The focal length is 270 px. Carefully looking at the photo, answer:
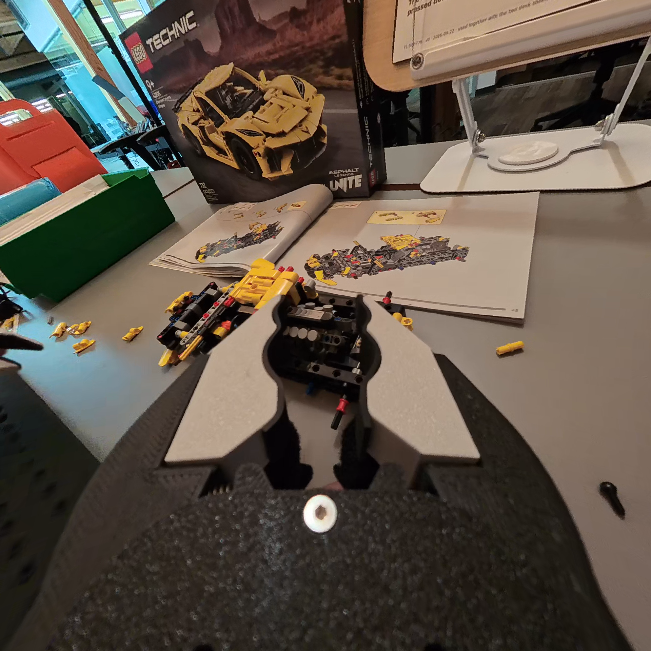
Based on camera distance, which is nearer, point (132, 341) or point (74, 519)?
point (74, 519)

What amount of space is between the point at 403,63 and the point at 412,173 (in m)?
0.149

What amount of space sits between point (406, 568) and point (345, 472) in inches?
5.09

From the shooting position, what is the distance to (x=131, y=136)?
1318mm

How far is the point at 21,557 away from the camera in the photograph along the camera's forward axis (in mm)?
157

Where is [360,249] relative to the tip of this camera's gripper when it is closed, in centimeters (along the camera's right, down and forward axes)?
(4.1, -7.3, 16.2)

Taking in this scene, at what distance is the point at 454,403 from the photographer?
75 mm

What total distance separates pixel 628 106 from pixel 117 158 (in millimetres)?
6088

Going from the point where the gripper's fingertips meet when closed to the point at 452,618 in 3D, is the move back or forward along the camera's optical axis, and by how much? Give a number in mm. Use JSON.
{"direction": "back", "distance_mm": 114}

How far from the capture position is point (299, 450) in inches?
7.06

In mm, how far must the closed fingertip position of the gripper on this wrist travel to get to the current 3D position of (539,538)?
123

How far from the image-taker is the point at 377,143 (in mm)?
386

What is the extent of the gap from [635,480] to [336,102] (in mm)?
425

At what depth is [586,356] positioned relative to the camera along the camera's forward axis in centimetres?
17.0

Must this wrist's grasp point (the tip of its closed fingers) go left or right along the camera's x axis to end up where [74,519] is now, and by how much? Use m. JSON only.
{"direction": "left", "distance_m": 0.047}

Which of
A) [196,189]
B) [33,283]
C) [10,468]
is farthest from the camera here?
[196,189]

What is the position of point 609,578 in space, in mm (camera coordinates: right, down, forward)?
(114, 102, 110)

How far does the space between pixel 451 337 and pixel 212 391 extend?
0.180 metres

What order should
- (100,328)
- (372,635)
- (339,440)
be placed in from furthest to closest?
(100,328), (339,440), (372,635)

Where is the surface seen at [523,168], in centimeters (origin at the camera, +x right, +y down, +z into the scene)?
(23.6, -18.8, 32.6)

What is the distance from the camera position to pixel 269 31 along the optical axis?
318 millimetres

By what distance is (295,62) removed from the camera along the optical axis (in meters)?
0.328

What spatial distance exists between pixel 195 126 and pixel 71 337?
0.386 m

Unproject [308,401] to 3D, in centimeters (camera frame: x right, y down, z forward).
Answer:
(-1.3, 5.6, 20.2)

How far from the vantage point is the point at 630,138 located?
31.3 cm

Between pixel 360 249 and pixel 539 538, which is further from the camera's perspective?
pixel 360 249

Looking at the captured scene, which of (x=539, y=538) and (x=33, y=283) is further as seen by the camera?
(x=33, y=283)
